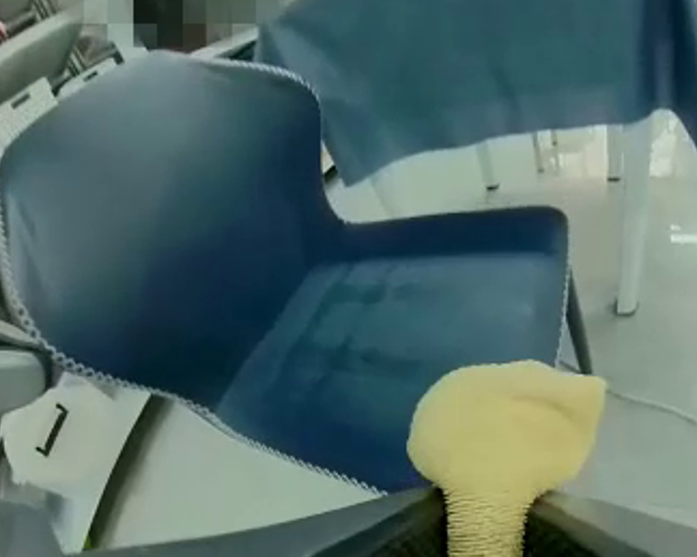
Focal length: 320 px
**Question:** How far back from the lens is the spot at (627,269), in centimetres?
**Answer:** That's 50.8cm.

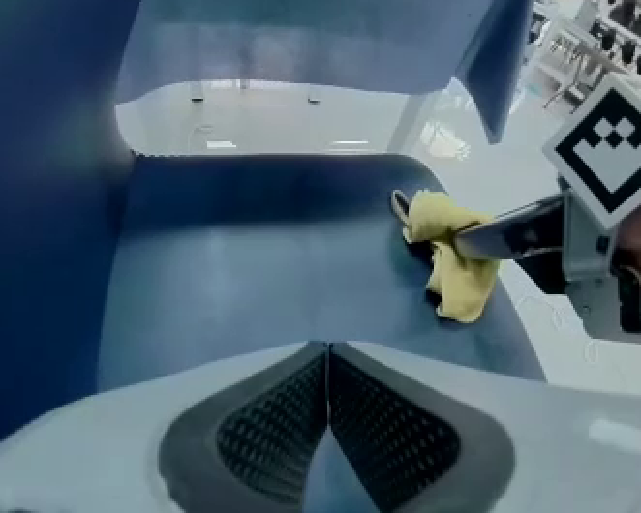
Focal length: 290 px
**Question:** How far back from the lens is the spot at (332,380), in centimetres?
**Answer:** That's 10.9cm.

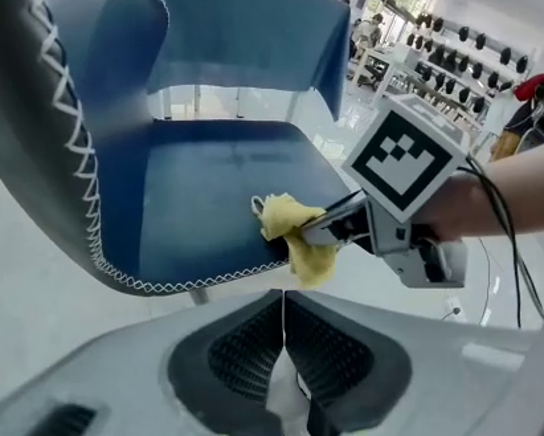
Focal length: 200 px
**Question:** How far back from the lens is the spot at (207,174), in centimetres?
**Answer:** That's 32.3cm.

